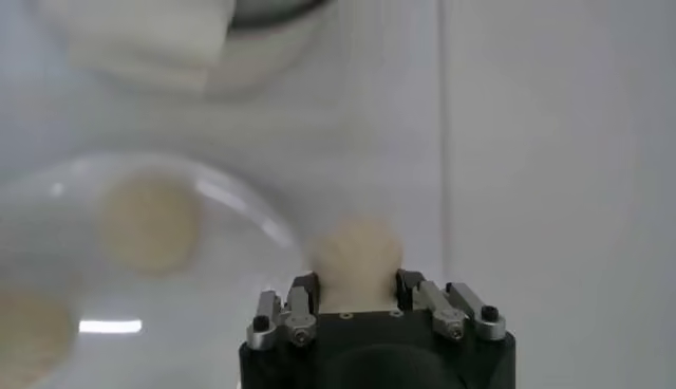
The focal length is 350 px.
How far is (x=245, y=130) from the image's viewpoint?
373 millimetres

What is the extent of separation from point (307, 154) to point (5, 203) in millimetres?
267

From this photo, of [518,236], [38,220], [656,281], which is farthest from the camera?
[656,281]

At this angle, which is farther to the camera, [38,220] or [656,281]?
[656,281]

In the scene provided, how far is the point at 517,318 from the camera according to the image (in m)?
0.504

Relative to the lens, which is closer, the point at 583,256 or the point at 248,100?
the point at 248,100

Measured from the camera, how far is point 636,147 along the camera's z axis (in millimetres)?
668

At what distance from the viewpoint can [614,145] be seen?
25.24 inches

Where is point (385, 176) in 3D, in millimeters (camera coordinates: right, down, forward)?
(56, -32, 440)

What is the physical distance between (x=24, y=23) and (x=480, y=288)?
575 millimetres

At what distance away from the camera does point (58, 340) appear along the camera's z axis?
0.944 feet

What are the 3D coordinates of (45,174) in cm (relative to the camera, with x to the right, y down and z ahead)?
(-24.5, -2.2, 28.6)

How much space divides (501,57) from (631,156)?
356 millimetres

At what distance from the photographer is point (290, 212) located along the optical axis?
384 millimetres

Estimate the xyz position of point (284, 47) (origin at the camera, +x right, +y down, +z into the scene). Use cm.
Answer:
(-6.5, -17.7, 39.9)

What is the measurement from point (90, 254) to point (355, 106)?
0.316m

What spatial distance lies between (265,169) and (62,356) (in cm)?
24.0

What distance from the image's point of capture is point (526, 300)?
1.695 feet

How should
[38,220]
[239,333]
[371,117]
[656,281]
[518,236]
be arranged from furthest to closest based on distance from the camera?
[656,281]
[518,236]
[371,117]
[239,333]
[38,220]

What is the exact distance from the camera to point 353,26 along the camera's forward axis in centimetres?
43.9

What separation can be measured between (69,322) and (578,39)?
0.838m

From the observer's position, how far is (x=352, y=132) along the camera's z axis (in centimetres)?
42.6

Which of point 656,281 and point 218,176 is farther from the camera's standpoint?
point 656,281
